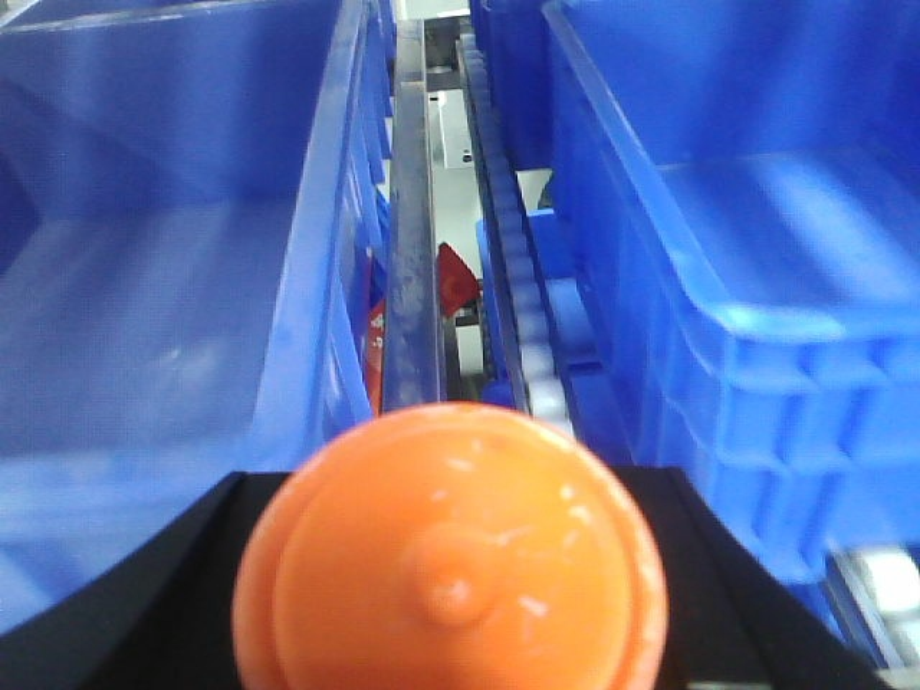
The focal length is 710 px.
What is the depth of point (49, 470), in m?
0.217
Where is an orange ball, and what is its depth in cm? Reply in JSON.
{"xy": [452, 549], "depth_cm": 8.0}
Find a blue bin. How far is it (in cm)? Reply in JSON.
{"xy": [736, 187], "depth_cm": 63.8}
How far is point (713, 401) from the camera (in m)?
0.288
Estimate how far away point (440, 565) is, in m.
0.079
